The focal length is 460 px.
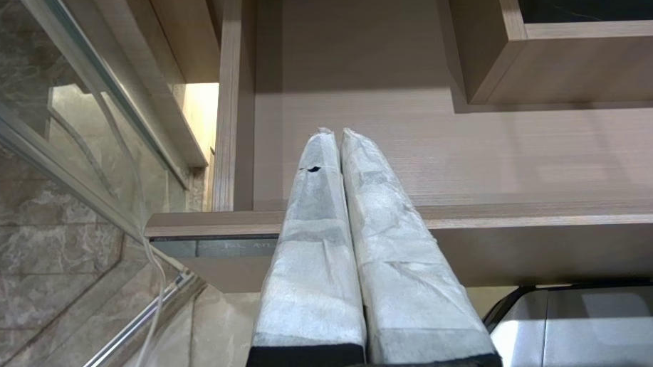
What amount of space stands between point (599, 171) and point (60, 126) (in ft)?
1.668

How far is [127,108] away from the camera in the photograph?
45.0 centimetres

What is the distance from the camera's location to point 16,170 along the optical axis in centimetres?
66.5

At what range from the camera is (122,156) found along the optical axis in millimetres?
439

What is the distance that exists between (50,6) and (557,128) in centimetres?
49.1

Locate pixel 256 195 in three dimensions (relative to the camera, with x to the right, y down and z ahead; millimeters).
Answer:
(-74, 12, 458)

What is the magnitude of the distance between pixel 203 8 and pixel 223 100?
13.4 centimetres

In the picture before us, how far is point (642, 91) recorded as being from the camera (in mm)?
508

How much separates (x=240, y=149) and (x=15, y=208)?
0.471m

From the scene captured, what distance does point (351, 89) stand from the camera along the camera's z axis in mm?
511

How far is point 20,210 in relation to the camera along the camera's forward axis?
64.4 cm

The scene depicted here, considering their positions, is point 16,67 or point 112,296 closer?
point 16,67

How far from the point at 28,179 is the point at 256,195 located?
1.427 feet

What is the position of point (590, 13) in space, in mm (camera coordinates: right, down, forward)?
(249, -161, 442)

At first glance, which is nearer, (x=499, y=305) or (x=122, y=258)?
(x=499, y=305)

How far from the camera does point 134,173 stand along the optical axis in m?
0.466

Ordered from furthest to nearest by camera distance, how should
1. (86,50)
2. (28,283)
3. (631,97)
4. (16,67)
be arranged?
(28,283)
(631,97)
(86,50)
(16,67)

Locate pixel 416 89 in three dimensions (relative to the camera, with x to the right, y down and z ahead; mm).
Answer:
(98, -105, 514)

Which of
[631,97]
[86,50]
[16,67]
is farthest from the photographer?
[631,97]

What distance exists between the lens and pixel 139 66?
1.466 ft

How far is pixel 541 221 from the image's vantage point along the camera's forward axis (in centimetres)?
25.4

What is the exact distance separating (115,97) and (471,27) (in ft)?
1.220

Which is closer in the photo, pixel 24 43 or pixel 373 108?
pixel 24 43
